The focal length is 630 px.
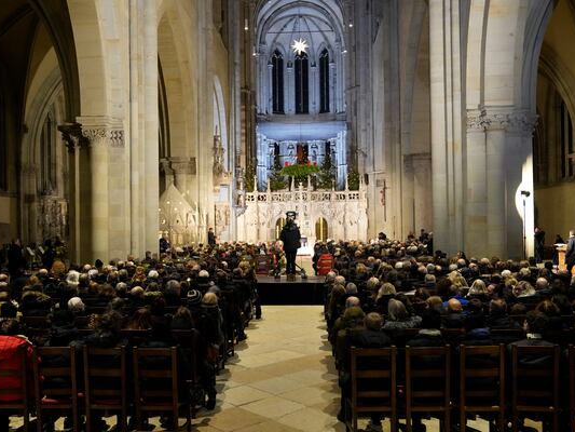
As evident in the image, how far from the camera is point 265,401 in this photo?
7517 mm

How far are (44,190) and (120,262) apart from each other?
55.0ft

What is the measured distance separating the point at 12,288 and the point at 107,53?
787cm

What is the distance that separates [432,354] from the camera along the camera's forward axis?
18.4 ft

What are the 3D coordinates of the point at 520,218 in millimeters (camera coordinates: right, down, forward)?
(5914, 68, 15942)

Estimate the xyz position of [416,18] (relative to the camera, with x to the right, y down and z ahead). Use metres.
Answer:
(5.20, -7.91, 25.20)

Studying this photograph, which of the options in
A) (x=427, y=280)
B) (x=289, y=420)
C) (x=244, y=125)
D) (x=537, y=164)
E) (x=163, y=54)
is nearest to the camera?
(x=289, y=420)

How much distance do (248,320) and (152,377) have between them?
25.0 ft

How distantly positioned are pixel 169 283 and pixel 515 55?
1086 cm

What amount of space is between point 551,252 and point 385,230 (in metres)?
7.70

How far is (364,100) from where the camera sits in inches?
1624

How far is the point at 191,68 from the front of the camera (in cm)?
2759

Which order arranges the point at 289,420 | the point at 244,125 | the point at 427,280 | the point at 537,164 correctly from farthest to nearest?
the point at 244,125 → the point at 537,164 → the point at 427,280 → the point at 289,420

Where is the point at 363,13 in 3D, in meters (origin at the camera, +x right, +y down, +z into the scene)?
(5.13, -13.75, 42.56)

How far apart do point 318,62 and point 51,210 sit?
3790 cm

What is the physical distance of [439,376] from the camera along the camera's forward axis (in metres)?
5.65

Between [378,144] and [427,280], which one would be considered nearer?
[427,280]

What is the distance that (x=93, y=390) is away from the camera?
5808 millimetres

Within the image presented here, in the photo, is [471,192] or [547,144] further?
[547,144]

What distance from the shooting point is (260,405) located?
735cm

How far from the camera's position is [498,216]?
15834 millimetres

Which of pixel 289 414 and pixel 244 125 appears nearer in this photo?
pixel 289 414

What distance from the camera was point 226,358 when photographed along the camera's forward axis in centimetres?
963
